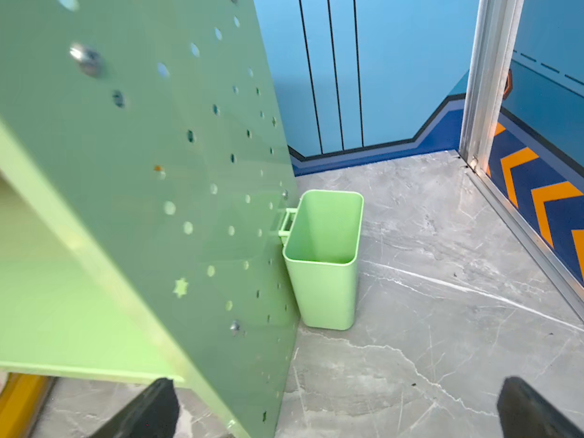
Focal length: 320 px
the point at 145,61 distance from lens:
5.4 in
nearer of the point at 16,290 and the point at 429,140:
the point at 16,290
the point at 44,344 distance to camera:
8.9 in
distance the point at 246,139 to the point at 44,344:
6.8 in
